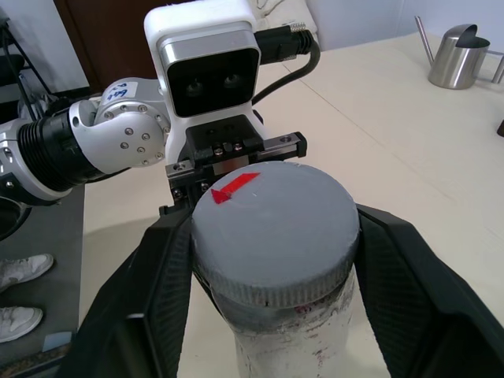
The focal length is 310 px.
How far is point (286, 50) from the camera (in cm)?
16.2
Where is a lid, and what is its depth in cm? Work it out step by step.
Pixel: (276, 230)
Edge pixels: (192, 230), (356, 238)
Span in the image = sqrt((356 - 192)^2 + (238 - 230)^2) = 164 px
Actual span ≈ 4.6 cm
Depth = focal length * actual span / span in the image = 310 * 4.6 / 164 = 8.7 cm
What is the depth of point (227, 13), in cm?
12.7
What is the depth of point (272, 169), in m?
0.11
